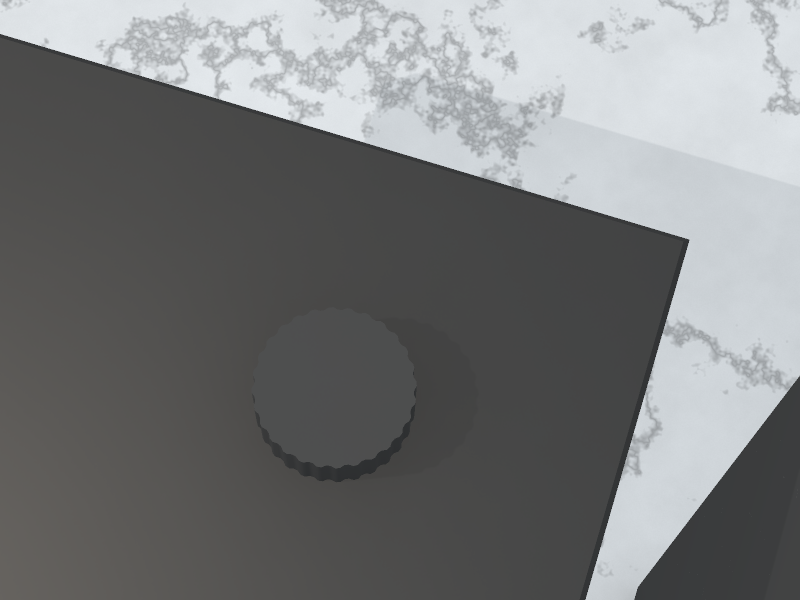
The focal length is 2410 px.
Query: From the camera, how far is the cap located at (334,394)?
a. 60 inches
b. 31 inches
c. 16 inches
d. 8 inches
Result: b
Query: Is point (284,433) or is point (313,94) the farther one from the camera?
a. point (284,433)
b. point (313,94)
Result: b
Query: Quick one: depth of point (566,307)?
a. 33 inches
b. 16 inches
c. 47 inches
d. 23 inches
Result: a
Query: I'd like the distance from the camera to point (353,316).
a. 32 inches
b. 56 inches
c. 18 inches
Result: a
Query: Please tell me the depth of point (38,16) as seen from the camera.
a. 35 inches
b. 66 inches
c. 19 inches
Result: b
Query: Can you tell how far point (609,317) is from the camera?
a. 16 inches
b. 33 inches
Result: b
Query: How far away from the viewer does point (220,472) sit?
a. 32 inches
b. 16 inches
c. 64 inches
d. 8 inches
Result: a
